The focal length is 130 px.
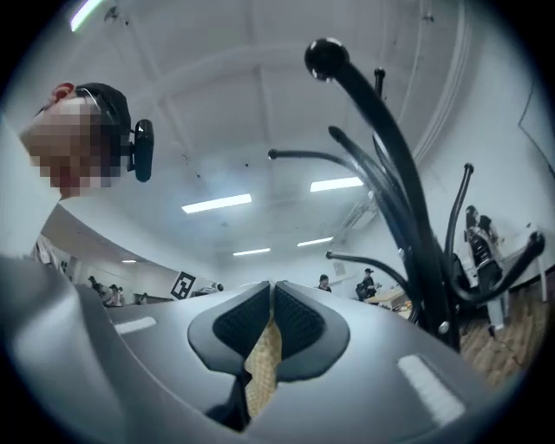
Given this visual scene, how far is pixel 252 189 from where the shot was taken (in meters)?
2.86

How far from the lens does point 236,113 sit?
1.65m

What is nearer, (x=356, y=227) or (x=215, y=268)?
(x=356, y=227)

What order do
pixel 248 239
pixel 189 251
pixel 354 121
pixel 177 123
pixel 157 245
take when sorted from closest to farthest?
1. pixel 177 123
2. pixel 354 121
3. pixel 157 245
4. pixel 189 251
5. pixel 248 239

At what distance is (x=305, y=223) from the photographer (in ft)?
13.60

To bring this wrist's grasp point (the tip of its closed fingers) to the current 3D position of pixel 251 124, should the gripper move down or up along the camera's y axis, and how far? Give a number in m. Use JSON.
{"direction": "up", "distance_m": 1.560}

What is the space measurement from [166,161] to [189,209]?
1130 mm

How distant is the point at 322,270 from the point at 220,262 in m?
4.12

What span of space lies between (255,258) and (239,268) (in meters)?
0.74

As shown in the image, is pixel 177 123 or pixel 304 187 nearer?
pixel 177 123

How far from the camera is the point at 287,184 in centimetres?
286.8

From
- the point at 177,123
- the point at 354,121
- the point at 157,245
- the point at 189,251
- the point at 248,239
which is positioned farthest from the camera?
the point at 248,239

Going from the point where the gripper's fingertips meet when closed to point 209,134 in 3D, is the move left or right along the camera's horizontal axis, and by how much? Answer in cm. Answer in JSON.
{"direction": "left", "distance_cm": 109.3}

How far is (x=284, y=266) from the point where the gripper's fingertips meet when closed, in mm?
5171

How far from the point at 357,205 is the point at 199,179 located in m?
3.67

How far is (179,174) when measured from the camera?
7.297 ft

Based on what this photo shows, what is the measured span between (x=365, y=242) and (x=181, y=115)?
5.64 meters

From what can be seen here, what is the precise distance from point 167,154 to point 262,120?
180.2 cm

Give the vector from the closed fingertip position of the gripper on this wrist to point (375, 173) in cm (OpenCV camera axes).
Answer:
(15.4, -11.9, 5.6)

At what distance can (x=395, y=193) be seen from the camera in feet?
0.44

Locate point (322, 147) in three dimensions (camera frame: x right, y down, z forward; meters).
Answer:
(0.880, -1.346, 2.248)

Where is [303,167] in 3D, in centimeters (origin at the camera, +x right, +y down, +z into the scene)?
(57.7, -104.5, 257.0)

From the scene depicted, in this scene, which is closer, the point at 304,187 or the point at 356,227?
the point at 304,187

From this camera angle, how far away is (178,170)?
2.15 m

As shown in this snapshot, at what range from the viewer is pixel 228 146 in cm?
204.5

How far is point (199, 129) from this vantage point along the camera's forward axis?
5.617 feet

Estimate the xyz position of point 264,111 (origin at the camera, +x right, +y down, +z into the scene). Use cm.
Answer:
(-16.8, -164.9, 168.9)
